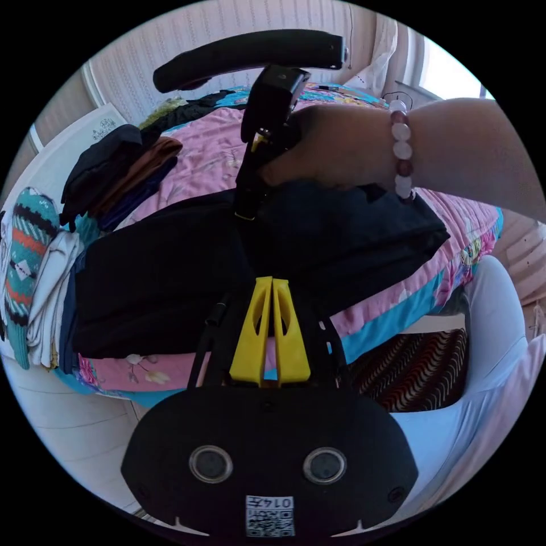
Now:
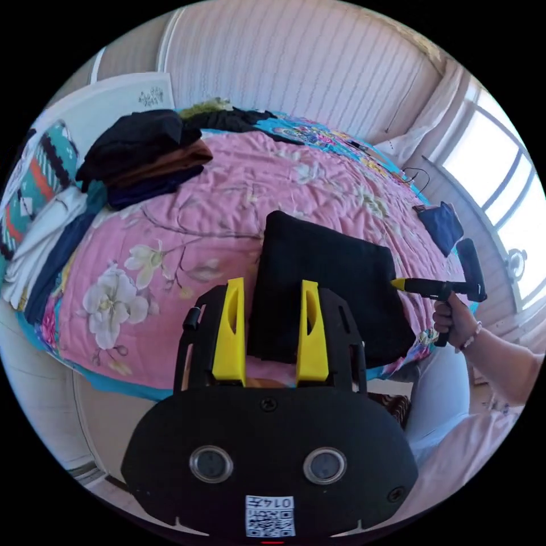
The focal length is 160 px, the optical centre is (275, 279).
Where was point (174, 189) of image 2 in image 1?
[156, 188]
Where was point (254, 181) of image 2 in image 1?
[231, 148]
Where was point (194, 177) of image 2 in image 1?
[172, 169]
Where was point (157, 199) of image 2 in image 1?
[143, 204]
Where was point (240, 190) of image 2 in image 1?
[220, 160]
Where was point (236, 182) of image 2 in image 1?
[214, 156]
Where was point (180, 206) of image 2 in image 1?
[166, 199]
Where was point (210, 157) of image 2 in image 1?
[179, 146]
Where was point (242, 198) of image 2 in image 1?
[224, 167]
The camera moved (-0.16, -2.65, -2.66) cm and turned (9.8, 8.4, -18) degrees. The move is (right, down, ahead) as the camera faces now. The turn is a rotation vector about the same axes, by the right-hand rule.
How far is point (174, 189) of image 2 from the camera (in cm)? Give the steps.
In image 1: (156, 188)
Lens distortion: too large to triangulate
Estimated depth ~ 28.2 cm
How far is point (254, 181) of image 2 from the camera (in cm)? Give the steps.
In image 1: (231, 148)
Lens distortion: too large to triangulate
Estimated depth ~ 33.6 cm
